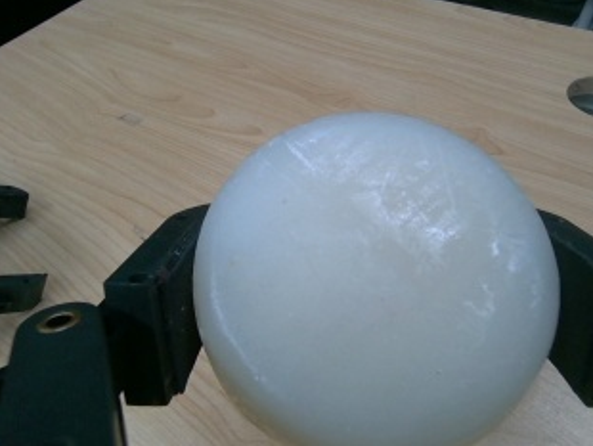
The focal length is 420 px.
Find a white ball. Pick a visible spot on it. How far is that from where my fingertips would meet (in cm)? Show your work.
Where the fingertips would meet: pixel (359, 240), depth ≈ 11.2 cm
White ball: pixel (375, 270), depth ≈ 6.9 cm
Forward = object depth − fingertip depth = 6.9 − 11.2 = -4.3 cm
Right of the fingertips ≈ -0.1 cm
Down from the fingertips ≈ 0.2 cm
Straight-line distance = √(forward² + right² + down²) = √((-4.3)² + (-0.1)² + 0.2²) = 4.3 cm
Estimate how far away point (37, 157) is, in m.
0.329
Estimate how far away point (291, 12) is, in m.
0.426
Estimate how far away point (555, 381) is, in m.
0.194
